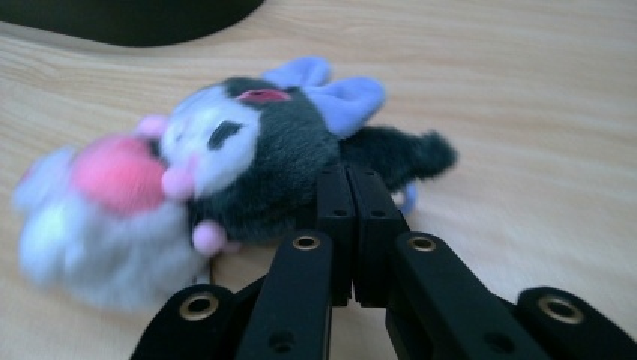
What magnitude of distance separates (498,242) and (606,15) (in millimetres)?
185

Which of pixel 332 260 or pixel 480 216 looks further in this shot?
pixel 480 216

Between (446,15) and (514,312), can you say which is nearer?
(514,312)

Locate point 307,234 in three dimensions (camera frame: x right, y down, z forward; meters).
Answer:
(-0.002, 0.012, 0.073)

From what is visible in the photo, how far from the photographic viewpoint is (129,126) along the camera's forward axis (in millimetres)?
167

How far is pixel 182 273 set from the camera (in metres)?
0.092

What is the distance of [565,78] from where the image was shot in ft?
0.571

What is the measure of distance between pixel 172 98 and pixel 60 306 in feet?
0.358

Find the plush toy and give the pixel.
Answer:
(248,170)

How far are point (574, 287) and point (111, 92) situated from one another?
0.235 m

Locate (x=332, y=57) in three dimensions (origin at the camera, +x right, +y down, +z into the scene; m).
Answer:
(0.009, -0.071, 0.190)

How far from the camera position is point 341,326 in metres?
0.112

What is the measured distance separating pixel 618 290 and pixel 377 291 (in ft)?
0.327

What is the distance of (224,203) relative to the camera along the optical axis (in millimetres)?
100

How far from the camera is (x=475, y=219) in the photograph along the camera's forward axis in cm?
13.2

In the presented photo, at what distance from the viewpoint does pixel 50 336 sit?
113 millimetres

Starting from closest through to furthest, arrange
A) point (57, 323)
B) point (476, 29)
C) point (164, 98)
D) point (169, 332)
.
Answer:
point (169, 332) < point (57, 323) < point (164, 98) < point (476, 29)

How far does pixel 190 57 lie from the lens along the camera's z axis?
0.196 metres
